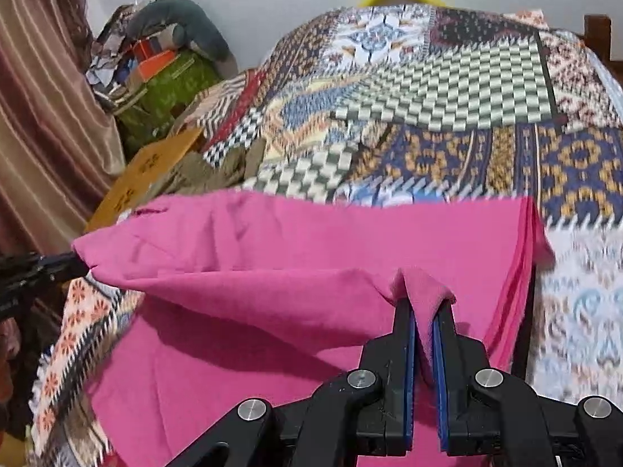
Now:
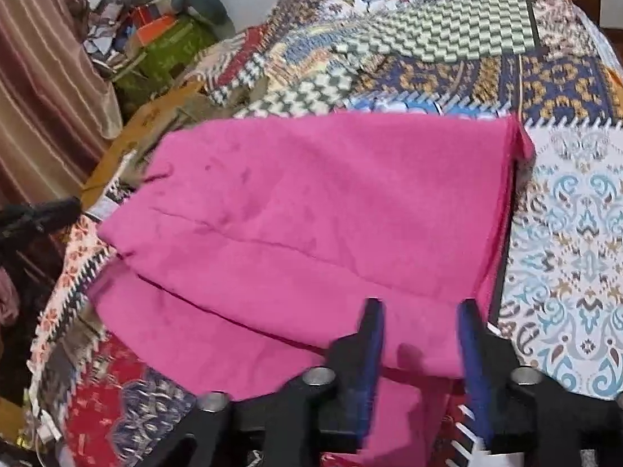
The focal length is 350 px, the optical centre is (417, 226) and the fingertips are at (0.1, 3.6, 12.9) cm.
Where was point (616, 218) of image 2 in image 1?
out of view
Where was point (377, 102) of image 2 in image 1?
[380, 192]
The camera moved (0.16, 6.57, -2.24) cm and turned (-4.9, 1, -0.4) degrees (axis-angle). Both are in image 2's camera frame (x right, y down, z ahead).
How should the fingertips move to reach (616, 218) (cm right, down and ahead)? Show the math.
In image 1: out of view, so can't triangulate
Estimated depth ≈ 21.2 cm
Right of the camera ≈ 13.7 cm
Down from the camera ≈ -0.6 cm
From the fingertips = (right, down, depth) - fingertips = (13.7, -0.6, 21.2) - (0.1, 3.6, 12.9) = (13.6, -4.2, 8.3) cm
Would closing now pinch that exact spot? no
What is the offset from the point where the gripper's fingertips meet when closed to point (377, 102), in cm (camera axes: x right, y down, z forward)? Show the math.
In image 1: (380, 192)
Lens distortion: too large to triangulate
Estimated depth ≈ 33.1 cm
Right of the camera ≈ -4.0 cm
Down from the camera ≈ -12.3 cm
From the fingertips = (right, down, depth) - fingertips = (-4.0, -12.3, 33.1) - (0.1, 3.6, 12.9) = (-4.1, -15.9, 20.2) cm
Would closing now pinch that exact spot? no
